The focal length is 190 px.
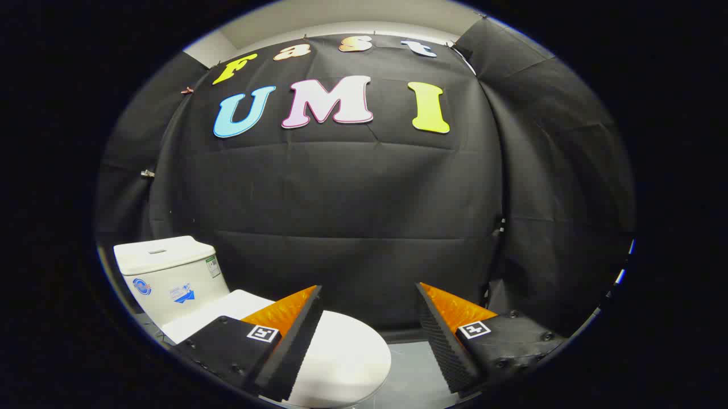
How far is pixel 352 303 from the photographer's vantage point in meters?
0.66

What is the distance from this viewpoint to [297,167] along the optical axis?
24.55 inches

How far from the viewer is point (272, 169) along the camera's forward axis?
2.026 feet

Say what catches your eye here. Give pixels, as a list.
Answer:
- grey floor [409, 375]

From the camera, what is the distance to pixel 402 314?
67.4 centimetres

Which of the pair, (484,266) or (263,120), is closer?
(263,120)

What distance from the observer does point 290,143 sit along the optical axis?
0.62 m

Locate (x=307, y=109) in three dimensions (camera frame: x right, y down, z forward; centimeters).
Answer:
(-24.2, -47.0, 61.5)

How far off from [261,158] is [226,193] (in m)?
0.23

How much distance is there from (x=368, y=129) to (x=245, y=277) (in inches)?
33.46

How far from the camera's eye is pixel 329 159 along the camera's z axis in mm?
629

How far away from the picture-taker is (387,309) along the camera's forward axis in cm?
66.7

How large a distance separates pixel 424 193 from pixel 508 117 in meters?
0.63

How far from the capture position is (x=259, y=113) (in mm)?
600

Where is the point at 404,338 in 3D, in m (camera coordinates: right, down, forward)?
(0.171, 0.685, 0.669)

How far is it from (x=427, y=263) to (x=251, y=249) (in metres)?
0.69
